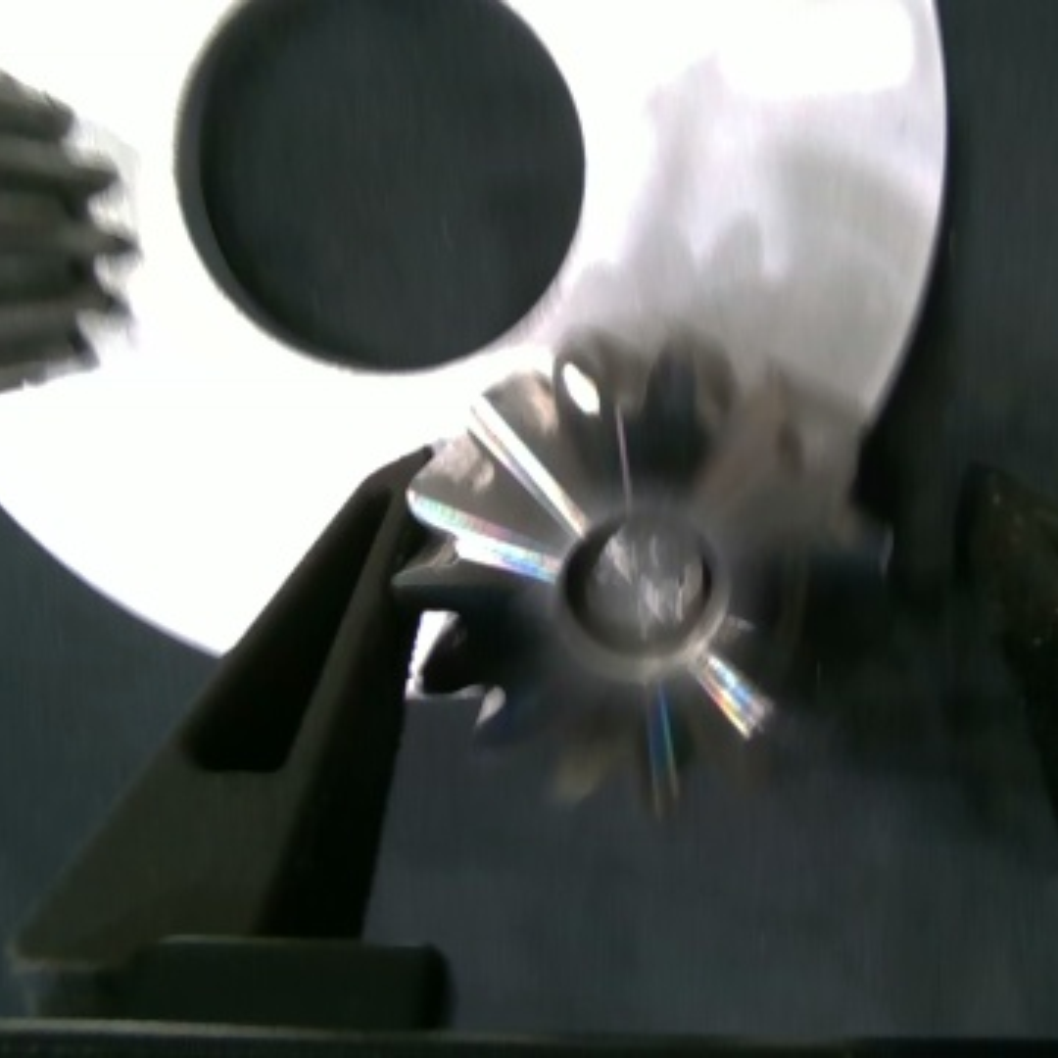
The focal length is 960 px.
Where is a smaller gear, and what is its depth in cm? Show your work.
Pixel: (633, 504)
Endpoints: (458, 438), (789, 667)
Size in the image = sqrt((789 - 458)^2 + (667 - 438)^2) = 402 px
Actual size: about 4.4 cm
Distance from the camera = focal length * actual size / size in the image = 960 * 4.4 / 402 = 10.5 cm
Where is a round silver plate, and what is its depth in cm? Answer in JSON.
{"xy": [174, 465], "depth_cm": 12.5}
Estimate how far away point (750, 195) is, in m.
0.116
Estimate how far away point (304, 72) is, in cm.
12.1
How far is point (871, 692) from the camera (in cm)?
14.5
